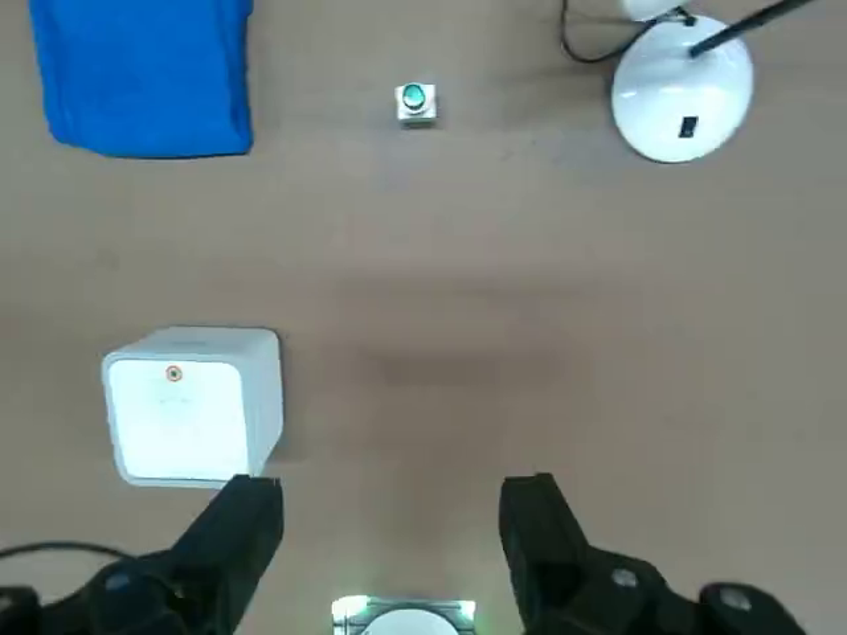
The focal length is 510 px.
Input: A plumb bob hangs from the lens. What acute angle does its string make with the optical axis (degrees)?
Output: 15
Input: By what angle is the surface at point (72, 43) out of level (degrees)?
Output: 2
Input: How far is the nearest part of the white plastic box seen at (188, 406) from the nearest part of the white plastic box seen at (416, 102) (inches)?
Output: 11
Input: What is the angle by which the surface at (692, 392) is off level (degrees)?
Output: 0
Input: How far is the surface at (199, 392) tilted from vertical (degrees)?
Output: 89
